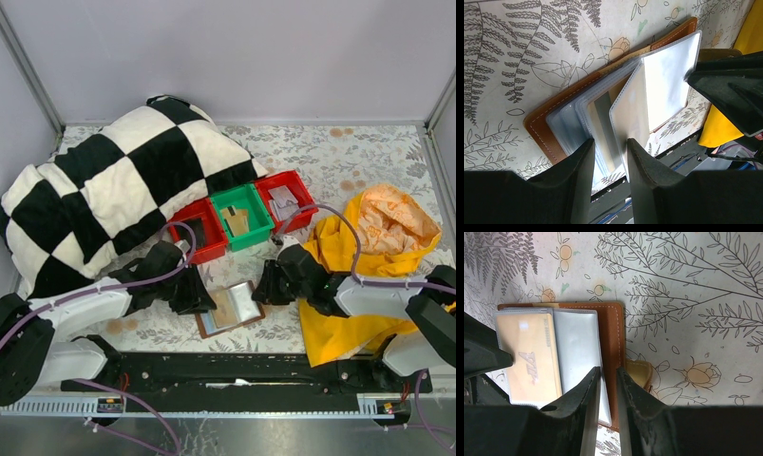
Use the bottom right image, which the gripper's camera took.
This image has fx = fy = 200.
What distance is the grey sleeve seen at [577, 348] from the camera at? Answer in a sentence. As far as I can tell, the grey sleeve seen at [577, 348] is 16.4cm from the camera.
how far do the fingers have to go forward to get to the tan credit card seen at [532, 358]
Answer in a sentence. The approach depth from the fingertips to the tan credit card seen at [532, 358] is about 2.7cm.
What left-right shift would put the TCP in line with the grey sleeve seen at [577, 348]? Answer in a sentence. Measured sideways from the fingers, the position of the grey sleeve seen at [577, 348] is 2.5cm left.
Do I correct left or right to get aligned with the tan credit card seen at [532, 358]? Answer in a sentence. From the hand's current position, the tan credit card seen at [532, 358] is to the left.
